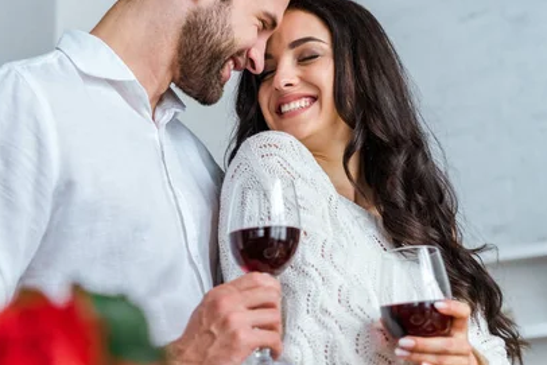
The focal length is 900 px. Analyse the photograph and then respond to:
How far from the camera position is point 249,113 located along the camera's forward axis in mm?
2054

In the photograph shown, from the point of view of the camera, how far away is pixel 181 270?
145 cm

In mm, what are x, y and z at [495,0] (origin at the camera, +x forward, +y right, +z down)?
(4547, 1127, -925)

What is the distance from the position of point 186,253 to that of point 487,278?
0.65 metres

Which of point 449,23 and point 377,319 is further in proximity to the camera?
point 449,23

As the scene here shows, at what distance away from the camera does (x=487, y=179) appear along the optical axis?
4.35 metres

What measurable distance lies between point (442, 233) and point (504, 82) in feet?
9.13

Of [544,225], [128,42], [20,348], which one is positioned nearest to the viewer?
[20,348]

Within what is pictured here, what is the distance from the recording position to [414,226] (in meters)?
1.67

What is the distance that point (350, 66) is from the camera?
1.99 meters

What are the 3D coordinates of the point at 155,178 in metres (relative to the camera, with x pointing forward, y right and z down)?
(1.50, -0.20, -0.01)

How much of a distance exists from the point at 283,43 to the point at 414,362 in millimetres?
881

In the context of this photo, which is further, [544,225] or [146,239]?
[544,225]

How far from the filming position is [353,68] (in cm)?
199

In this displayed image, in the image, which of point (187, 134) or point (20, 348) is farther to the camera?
point (187, 134)

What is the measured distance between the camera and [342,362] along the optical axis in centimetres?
125

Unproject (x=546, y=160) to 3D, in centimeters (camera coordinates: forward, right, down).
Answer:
(425, 131, -10)

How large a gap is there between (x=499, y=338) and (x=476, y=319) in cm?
5

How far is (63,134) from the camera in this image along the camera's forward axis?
1399mm

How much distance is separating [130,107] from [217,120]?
8.22 feet

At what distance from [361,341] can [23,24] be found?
6.66ft

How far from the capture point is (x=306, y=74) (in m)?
1.92

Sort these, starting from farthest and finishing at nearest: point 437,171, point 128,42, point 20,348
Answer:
point 437,171
point 128,42
point 20,348
